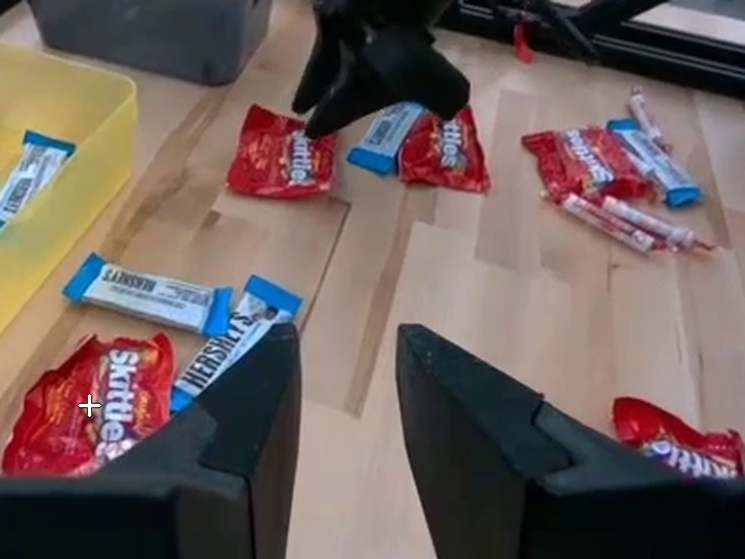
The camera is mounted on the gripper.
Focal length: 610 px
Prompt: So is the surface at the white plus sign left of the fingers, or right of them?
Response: Pretty sure it's left.

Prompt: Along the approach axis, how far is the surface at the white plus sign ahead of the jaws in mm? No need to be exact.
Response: Approximately 154 millimetres.

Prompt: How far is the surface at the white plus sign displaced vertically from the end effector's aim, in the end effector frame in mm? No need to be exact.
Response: 120 millimetres down in the wrist view.

